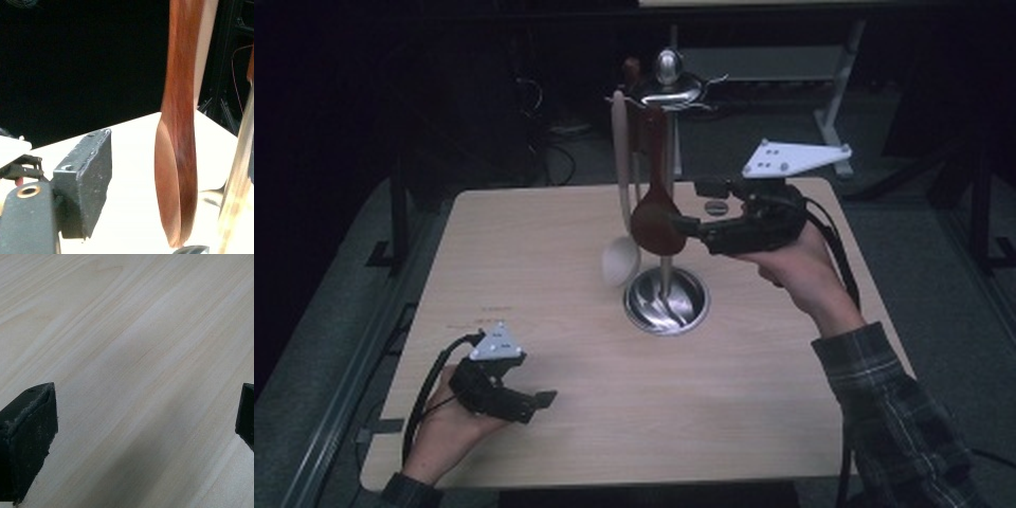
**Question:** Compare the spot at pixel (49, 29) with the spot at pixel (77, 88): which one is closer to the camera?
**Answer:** spot at pixel (49, 29)

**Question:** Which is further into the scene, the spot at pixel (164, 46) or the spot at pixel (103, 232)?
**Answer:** spot at pixel (164, 46)

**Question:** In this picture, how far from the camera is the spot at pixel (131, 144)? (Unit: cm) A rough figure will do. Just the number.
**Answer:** 56

